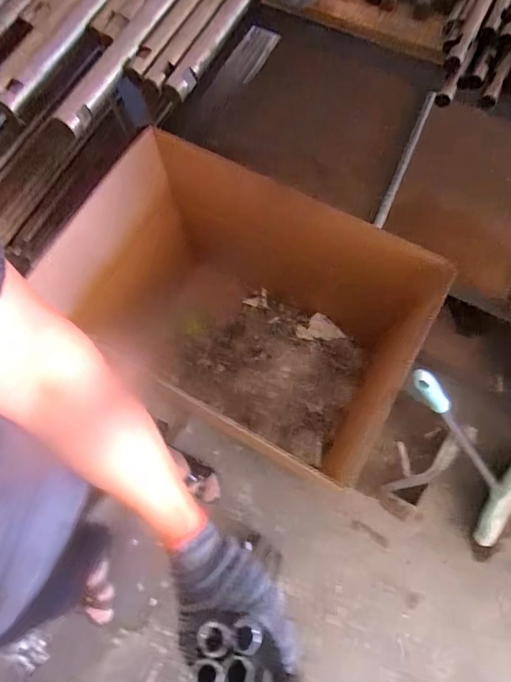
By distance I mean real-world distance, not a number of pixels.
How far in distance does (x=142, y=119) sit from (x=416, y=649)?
1.344 m

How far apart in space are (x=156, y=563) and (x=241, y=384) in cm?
54.3

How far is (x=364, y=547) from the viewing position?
110.7 cm

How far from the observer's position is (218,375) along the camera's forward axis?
112.4 centimetres

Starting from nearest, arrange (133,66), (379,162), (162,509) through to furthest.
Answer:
1. (162,509)
2. (133,66)
3. (379,162)

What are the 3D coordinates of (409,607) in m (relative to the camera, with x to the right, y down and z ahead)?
(0.389, 0.674, 1.056)

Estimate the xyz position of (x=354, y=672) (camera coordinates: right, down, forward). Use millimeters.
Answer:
(245, 816, 1030)

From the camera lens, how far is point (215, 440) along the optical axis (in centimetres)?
114.3

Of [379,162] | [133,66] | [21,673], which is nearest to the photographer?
[133,66]

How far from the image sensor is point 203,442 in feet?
3.753

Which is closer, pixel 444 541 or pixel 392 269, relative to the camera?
pixel 392 269

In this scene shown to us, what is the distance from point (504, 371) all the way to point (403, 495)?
1.381 feet

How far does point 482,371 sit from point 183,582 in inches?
40.61

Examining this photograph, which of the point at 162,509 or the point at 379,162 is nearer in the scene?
the point at 162,509

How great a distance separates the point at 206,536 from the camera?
400mm

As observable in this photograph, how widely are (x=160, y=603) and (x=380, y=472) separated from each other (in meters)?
0.681

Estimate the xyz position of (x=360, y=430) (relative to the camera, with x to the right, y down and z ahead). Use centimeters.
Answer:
(26.9, 22.9, 106.8)

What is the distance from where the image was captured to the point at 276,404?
1084 millimetres

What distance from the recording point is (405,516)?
109.7 centimetres

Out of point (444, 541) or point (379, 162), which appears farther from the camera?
point (444, 541)

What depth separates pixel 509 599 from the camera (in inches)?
41.94

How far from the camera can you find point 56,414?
32.1 centimetres

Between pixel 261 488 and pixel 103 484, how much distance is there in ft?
2.788
